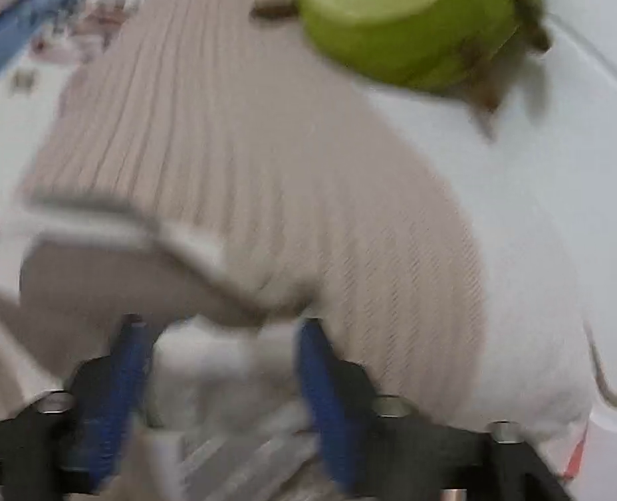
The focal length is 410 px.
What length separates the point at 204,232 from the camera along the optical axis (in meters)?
0.185

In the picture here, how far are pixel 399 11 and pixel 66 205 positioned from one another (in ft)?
1.099

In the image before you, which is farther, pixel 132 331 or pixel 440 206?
pixel 440 206

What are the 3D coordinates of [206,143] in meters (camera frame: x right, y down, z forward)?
(-0.059, -0.063, 0.229)

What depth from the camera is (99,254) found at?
16.6 centimetres

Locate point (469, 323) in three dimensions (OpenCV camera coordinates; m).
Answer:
(0.086, 0.038, 0.203)

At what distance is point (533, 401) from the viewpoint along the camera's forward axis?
21.8cm

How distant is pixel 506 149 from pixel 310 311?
0.945 ft

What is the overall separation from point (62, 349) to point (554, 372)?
0.272 meters

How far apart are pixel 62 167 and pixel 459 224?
23.3 cm

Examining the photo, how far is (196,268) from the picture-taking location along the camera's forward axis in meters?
0.173

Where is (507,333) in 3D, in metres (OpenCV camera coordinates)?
(0.114, 0.047, 0.209)

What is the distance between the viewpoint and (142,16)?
0.372m

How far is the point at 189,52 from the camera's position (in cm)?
32.4

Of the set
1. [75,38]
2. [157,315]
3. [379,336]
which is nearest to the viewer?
[157,315]

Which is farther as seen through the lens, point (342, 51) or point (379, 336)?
point (342, 51)

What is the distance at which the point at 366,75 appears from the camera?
0.376m

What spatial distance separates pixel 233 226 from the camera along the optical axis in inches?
7.55

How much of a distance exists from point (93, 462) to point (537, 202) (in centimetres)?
36.5

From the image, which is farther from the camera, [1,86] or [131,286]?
[1,86]

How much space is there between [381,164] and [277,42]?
21.6cm

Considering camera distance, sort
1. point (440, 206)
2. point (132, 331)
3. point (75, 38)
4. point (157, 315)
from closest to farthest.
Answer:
point (132, 331), point (157, 315), point (440, 206), point (75, 38)

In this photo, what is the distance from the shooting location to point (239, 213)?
7.74 inches
